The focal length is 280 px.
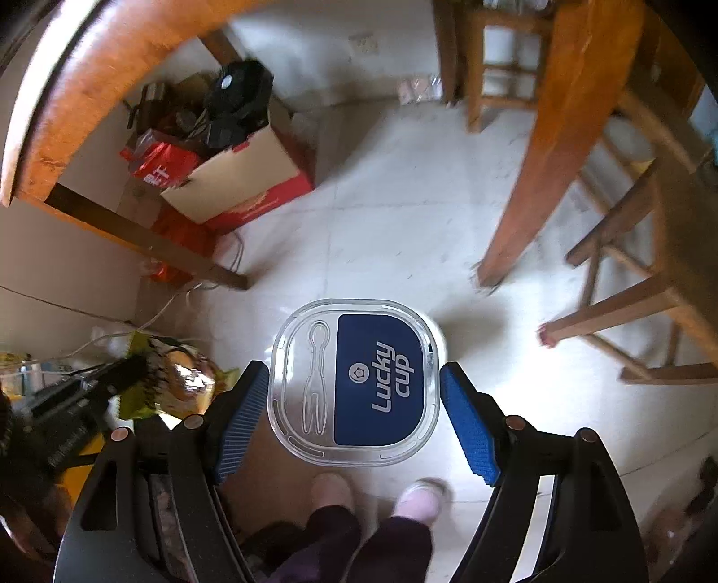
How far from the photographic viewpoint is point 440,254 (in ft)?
2.126

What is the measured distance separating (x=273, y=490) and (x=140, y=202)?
1.090m

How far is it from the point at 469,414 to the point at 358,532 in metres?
0.628

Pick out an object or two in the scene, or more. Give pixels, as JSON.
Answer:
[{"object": "clear plastic lid", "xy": [354, 381]}]

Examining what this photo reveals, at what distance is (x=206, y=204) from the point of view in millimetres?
680

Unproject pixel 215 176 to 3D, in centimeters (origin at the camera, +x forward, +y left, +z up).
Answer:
(59.7, 35.3, 30.7)

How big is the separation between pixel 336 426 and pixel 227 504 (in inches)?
35.89

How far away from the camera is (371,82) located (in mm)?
754

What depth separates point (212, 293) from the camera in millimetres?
810

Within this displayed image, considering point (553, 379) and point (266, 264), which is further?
point (266, 264)

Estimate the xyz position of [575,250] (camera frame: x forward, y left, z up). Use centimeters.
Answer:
(49.0, -52.9, 11.0)

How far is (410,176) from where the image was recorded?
28.22 inches

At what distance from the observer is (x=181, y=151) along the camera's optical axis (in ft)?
1.600

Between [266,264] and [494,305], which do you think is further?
[266,264]

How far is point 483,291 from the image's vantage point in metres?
0.600

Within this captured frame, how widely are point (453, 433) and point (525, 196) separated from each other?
520 mm

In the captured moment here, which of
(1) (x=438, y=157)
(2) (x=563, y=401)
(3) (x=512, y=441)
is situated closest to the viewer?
(3) (x=512, y=441)

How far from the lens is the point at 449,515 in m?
0.485
